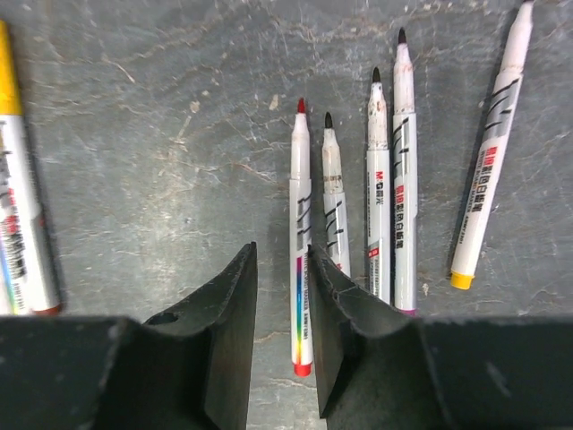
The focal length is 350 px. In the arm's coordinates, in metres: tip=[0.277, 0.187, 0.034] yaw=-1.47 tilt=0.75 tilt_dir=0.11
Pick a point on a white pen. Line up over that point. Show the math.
White pen: at (508, 81)
Going straight down, the gripper lands at: (283, 243)
Error right in the picture ~ 0.099 m
Error up in the picture ~ 0.074 m
Picture right, in the arm's axes = (cos(yaw), sin(yaw)) = (cos(-1.47), sin(-1.47)) = (0.101, -0.995)
Picture up, in the arm's axes = (-sin(yaw), cos(yaw)) = (0.995, 0.101)
Move = error right * picture right + error up * picture up = 0.099 * (0.101, -0.995) + 0.074 * (0.995, 0.101) = (0.084, -0.091) m
New position = tip + move = (0.277, 0.187) + (0.084, -0.091) = (0.361, 0.096) m
Distance to move = sqrt(0.084**2 + (-0.091)**2) = 0.124 m
Already lined up (within 0.02 m)? 0.124 >= 0.02, so no
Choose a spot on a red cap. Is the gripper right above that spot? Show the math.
Red cap: at (301, 369)
Going straight down, the gripper lands at: (283, 243)
Error right in the picture ~ 0.009 m
Error up in the picture ~ -0.066 m
Picture right, in the arm's axes = (cos(yaw), sin(yaw)) = (cos(-1.47), sin(-1.47)) = (0.101, -0.995)
Picture up, in the arm's axes = (-sin(yaw), cos(yaw)) = (0.995, 0.101)
Move = error right * picture right + error up * picture up = 0.009 * (0.101, -0.995) + (-0.066) * (0.995, 0.101) = (-0.065, -0.016) m
New position = tip + move = (0.277, 0.187) + (-0.065, -0.016) = (0.212, 0.171) m
Distance to move = sqrt((-0.065)**2 + (-0.016)**2) = 0.067 m
Lined up (within 0.02 m)? 0.067 >= 0.02, so no
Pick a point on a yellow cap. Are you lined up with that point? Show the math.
Yellow cap: at (460, 281)
Going straight down, the gripper lands at: (283, 243)
Error right in the picture ~ 0.086 m
Error up in the picture ~ -0.018 m
Picture right, in the arm's axes = (cos(yaw), sin(yaw)) = (cos(-1.47), sin(-1.47)) = (0.101, -0.995)
Picture up, in the arm's axes = (-sin(yaw), cos(yaw)) = (0.995, 0.101)
Move = error right * picture right + error up * picture up = 0.086 * (0.101, -0.995) + (-0.018) * (0.995, 0.101) = (-0.009, -0.087) m
New position = tip + move = (0.277, 0.187) + (-0.009, -0.087) = (0.268, 0.100) m
Distance to move = sqrt((-0.009)**2 + (-0.087)**2) = 0.087 m
Lined up (within 0.02 m)? 0.087 >= 0.02, so no
